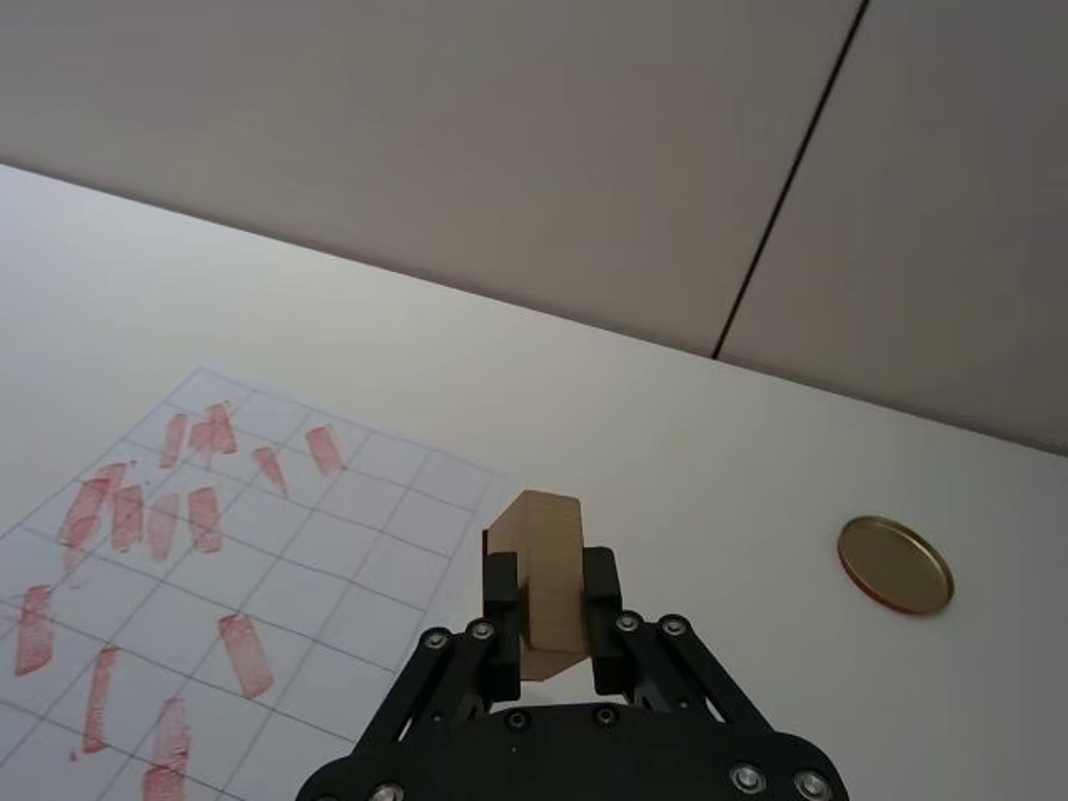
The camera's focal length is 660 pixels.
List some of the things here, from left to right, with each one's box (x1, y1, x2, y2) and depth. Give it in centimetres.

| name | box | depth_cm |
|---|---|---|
| white grid paper | [0, 369, 504, 801] | 33.9 |
| gold metal lid | [838, 516, 955, 616] | 39.2 |

